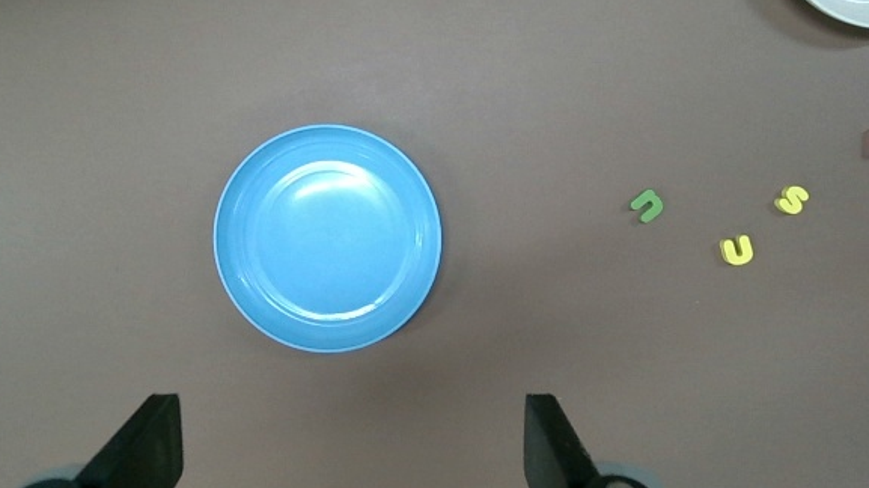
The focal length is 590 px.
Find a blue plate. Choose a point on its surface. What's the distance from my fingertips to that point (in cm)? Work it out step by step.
Where the fingertips would meet: at (355, 406), depth: about 16.4 cm
Blue plate: at (329, 220), depth: about 52.1 cm
Forward = object depth - fingertip depth = 52.1 - 16.4 = 35.7 cm
Right of the fingertips: about -4.5 cm
Down from the fingertips: about -3.1 cm
Distance = sqrt(forward^2 + right^2 + down^2) = sqrt(35.7^2 + (-4.5)^2 + (-3.1)^2) = 36.1 cm
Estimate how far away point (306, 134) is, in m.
0.509
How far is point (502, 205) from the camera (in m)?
0.521
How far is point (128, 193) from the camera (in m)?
0.534
